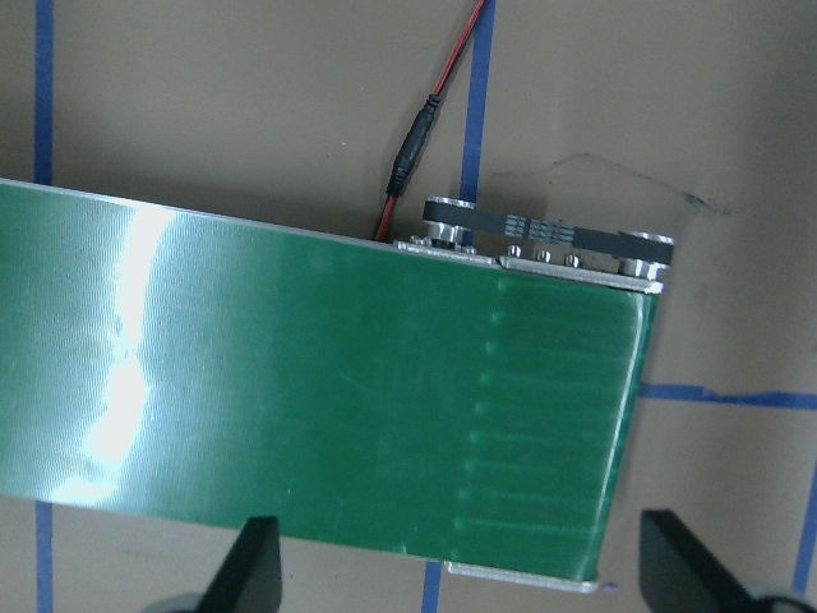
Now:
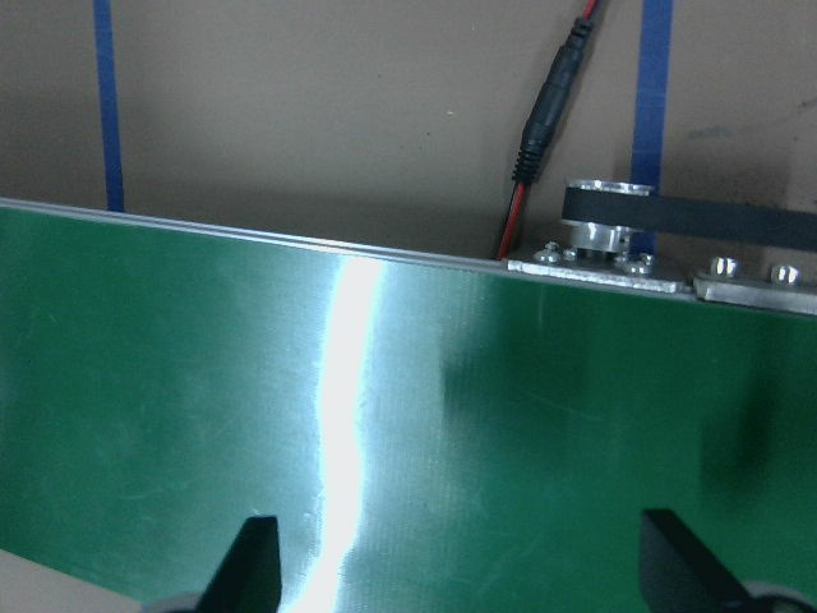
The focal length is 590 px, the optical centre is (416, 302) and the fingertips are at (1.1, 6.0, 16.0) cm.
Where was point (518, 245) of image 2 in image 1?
[387, 235]
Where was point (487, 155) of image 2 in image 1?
[368, 174]
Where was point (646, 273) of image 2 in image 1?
[475, 253]
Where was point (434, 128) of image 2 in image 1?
[331, 152]
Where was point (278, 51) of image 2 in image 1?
[208, 81]
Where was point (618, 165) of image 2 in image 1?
[452, 188]
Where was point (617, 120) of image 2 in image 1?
[452, 161]
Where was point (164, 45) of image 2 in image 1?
[103, 59]
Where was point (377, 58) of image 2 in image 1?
[290, 98]
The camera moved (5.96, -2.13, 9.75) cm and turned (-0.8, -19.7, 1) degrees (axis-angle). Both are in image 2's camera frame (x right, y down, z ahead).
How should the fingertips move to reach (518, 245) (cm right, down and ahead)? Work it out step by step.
Same point in image 1: (387, 235)
Lens distortion: small
Without the rotation = (387, 235) rotated by (0.8, 19.7, -1) degrees = (594, 222)
Disparity in x = 594 − 518 = 76 px
Pixels from centre = 594 − 416 = 178 px
Depth = (focal length × move right − pixels from centre × move ahead) / disparity = (590 × 5.96 − 178 × 9.75) / 76 = (3516.4 − 1735.5) / 76 = 1780.9 / 76 = 23.4 cm
Right of the camera = (x − centre x) × depth / focal length = (518 − 416) × 23.4 / 590 = 4.0 cm
Down from the camera = (y − centre y) × depth / focal length = (245 − 302) × 23.4 / 590 = -2.3 cm
Offset = (right, down, depth) − fingertips = (4.0, -2.3, 23.4) − (1.1, 6.0, 16.0) = (2.9, -8.3, 7.4) cm
Is that point where the fingertips would close? no
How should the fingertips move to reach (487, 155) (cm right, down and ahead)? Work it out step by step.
Same point in image 1: (368, 174)
Lens distortion: small
Without the rotation = (368, 174) rotated by (0.8, 19.7, -1) degrees = (572, 160)
Disparity in x = 572 − 487 = 85 px
Pixels from centre = 572 − 416 = 156 px
Depth = (focal length × move right − pixels from centre × move ahead) / disparity = (590 × 5.96 − 156 × 9.75) / 85 = (3516.4 − 1521) / 85 = 1995.4 / 85 = 23.5 cm
Right of the camera = (x − centre x) × depth / focal length = (487 − 416) × 23.5 / 590 = 2.8 cm
Down from the camera = (y − centre y) × depth / focal length = (155 − 302) × 23.5 / 590 = -5.9 cm
Offset = (right, down, depth) − fingertips = (2.8, -5.9, 23.5) − (1.1, 6.0, 16.0) = (1.7, -11.9, 7.5) cm
Is that point where the fingertips would close? no
